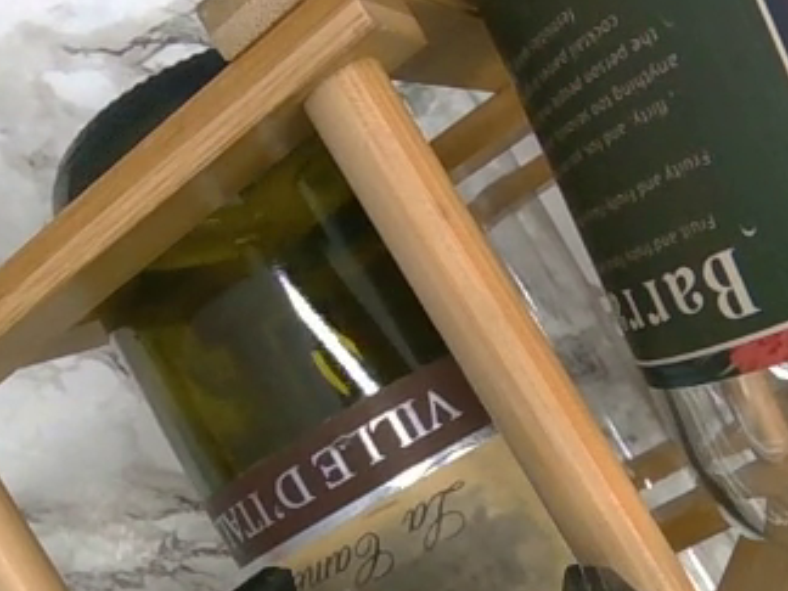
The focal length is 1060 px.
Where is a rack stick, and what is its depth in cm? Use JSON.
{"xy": [414, 224], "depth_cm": 15.9}
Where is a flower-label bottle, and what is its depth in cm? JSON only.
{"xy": [706, 103], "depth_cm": 14.9}
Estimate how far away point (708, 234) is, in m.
0.16
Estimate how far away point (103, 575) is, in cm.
34.5
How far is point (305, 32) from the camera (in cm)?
15.6
